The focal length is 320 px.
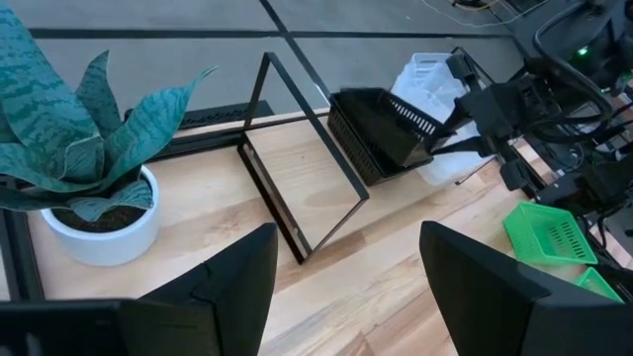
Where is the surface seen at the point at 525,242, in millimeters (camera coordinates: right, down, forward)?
(391, 117, 603)

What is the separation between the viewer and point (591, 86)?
0.309 m

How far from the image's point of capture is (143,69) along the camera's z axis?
62.00 inches

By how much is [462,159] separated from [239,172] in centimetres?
35.1

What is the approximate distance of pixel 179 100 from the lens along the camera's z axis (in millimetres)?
254

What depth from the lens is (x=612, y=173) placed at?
60.5cm

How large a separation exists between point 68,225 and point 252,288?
29.9cm

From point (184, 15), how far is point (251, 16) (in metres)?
0.460

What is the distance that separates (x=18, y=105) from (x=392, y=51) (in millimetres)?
2785

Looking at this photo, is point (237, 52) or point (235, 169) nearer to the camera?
point (235, 169)

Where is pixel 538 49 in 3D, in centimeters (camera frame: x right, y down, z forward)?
(20.8, -12.5, 30.1)

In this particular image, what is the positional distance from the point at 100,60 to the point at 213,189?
0.212m

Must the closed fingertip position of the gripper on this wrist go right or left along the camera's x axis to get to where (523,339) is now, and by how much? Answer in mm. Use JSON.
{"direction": "right", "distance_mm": 28}

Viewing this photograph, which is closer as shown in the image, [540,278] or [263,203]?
[540,278]

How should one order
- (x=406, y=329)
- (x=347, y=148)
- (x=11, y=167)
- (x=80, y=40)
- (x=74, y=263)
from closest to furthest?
(x=11, y=167)
(x=74, y=263)
(x=406, y=329)
(x=347, y=148)
(x=80, y=40)

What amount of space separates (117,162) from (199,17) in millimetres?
2047

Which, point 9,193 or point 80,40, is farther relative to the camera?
point 80,40

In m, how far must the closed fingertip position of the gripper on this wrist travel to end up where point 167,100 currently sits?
0.217

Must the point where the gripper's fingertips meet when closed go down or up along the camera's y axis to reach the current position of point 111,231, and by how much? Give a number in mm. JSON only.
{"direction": "down", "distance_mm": 30}

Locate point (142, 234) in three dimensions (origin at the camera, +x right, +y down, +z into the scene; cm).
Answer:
(-18.5, 5.6, 33.3)

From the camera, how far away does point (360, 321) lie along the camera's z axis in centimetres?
42.1

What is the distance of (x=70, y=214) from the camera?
0.292 metres

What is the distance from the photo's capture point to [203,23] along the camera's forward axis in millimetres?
1947

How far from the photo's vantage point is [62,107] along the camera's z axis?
9.86 inches

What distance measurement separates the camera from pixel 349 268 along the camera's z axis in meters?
0.459

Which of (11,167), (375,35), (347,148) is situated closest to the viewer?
(11,167)

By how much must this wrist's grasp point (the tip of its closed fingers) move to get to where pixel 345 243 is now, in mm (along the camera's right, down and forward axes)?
(29, 75, 370)
